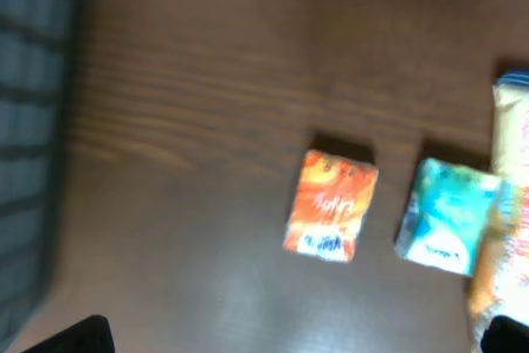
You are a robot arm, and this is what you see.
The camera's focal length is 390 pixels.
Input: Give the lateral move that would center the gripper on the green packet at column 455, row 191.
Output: 110 mm to the right
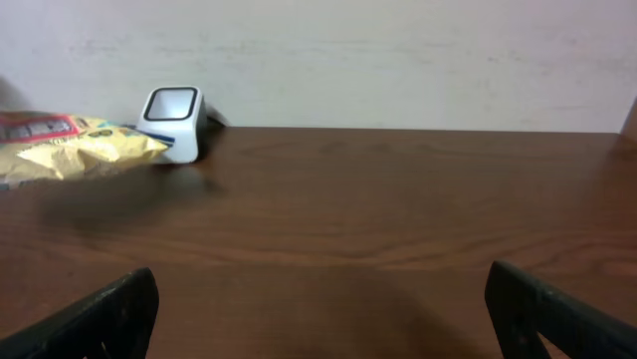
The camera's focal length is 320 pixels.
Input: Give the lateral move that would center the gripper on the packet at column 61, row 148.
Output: 225 mm to the left
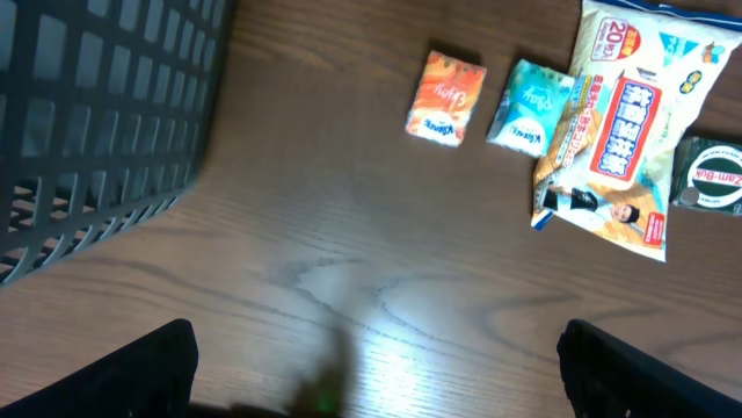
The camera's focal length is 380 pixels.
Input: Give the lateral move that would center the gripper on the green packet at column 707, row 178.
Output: 302 mm to the right
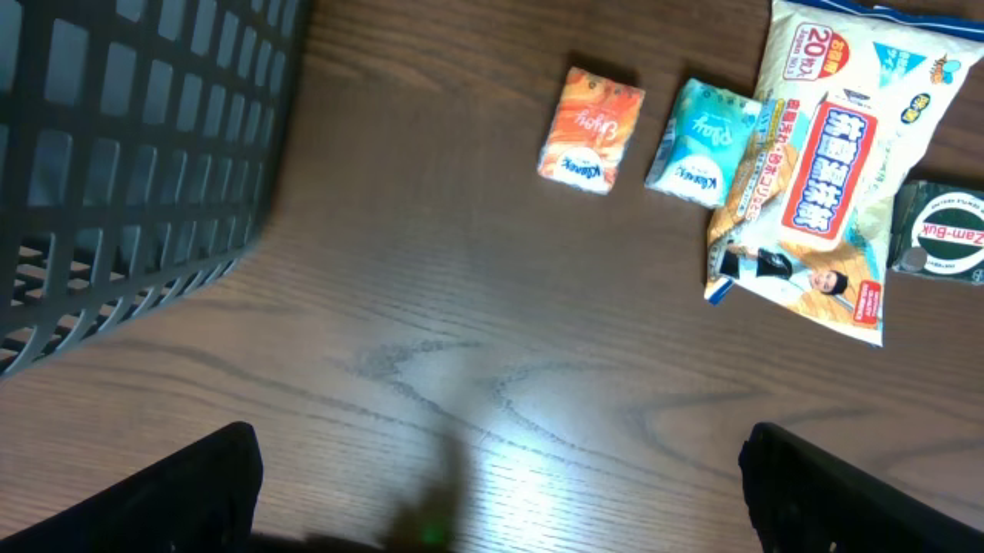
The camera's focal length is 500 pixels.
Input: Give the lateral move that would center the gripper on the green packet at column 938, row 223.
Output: 301 mm to the right
